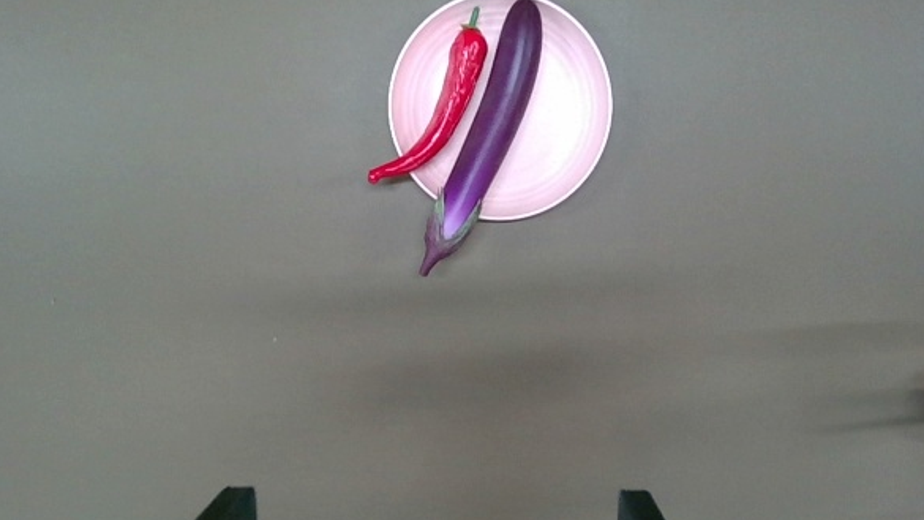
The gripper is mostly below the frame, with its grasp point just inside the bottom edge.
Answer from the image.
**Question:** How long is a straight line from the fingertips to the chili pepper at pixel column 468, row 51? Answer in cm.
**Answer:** 44.1

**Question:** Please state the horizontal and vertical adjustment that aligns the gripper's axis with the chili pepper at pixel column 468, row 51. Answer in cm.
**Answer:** right by 0.1, then up by 21.9

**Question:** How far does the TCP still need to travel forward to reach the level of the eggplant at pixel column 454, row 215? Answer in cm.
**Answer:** 37.1

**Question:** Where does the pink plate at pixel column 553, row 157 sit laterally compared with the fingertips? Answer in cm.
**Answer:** right by 7.8

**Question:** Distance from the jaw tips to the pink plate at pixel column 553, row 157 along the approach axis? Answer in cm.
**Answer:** 41.2

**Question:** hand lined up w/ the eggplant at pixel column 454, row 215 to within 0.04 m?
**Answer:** Nope.

